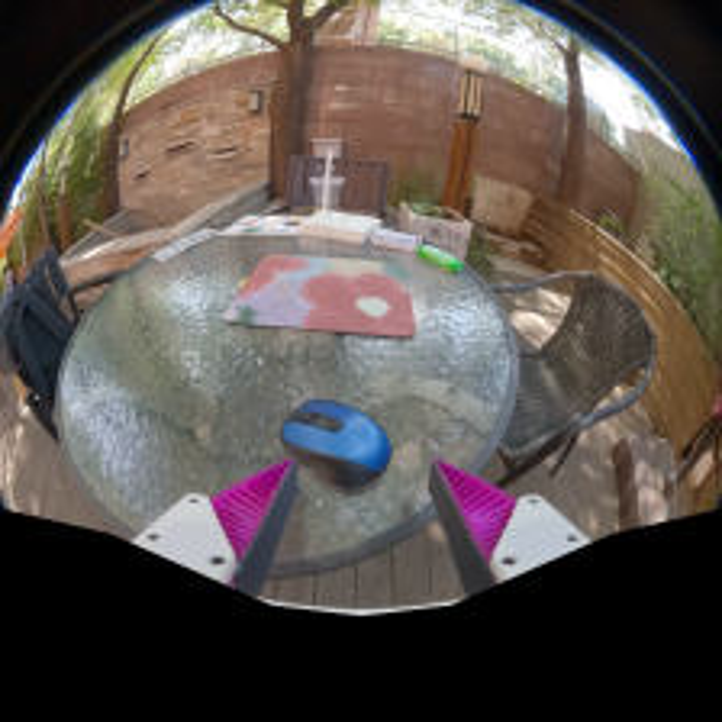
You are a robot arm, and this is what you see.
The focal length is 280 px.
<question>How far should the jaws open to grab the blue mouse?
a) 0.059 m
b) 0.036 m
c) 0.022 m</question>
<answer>a</answer>
